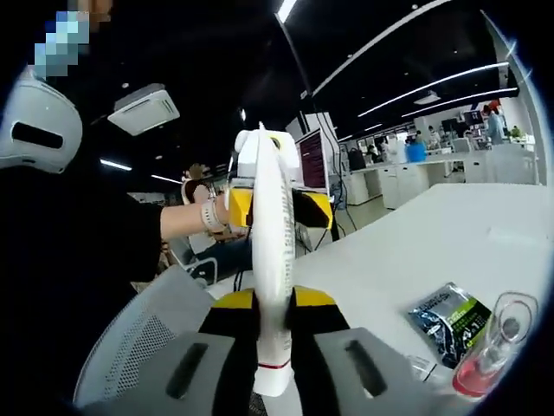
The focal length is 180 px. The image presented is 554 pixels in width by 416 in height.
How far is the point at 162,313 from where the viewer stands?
184 millimetres

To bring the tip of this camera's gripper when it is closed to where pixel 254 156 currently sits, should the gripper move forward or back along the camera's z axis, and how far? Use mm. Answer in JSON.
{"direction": "forward", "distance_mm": 81}

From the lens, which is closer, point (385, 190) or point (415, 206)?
point (415, 206)

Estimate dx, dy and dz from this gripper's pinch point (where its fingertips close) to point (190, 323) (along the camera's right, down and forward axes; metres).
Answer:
(-0.138, 0.117, 0.081)

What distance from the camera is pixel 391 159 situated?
8.005 feet

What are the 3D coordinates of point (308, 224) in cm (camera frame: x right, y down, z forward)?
(2.5, 1.3, 14.0)

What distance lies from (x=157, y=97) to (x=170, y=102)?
0.845 ft

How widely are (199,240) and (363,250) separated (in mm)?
1338

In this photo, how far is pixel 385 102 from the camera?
3.597 m

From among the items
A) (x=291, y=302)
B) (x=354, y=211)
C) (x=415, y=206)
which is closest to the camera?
(x=291, y=302)

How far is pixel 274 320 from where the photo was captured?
91 millimetres

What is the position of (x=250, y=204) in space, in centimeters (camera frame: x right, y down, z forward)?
(-1.6, -0.2, 11.8)

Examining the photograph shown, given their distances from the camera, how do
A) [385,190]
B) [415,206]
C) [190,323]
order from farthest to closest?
[385,190], [415,206], [190,323]

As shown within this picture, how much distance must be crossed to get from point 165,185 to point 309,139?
5166 millimetres

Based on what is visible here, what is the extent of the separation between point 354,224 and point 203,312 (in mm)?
2628

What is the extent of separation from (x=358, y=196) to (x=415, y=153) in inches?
60.15

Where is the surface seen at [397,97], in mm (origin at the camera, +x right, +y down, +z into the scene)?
(3160, -2848, 3298)

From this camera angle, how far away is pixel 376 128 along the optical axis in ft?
14.845

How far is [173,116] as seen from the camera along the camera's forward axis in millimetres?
2243

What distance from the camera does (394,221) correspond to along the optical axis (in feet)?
1.780

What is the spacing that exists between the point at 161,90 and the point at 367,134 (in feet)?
17.409

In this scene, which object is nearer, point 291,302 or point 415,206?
point 291,302

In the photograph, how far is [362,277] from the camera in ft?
1.100

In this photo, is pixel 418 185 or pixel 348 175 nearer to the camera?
pixel 418 185

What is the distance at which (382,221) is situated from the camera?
0.586 metres

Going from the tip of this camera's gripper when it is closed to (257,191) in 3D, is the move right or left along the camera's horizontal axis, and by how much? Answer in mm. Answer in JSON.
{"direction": "left", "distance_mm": 22}

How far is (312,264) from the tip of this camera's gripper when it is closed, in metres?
0.366
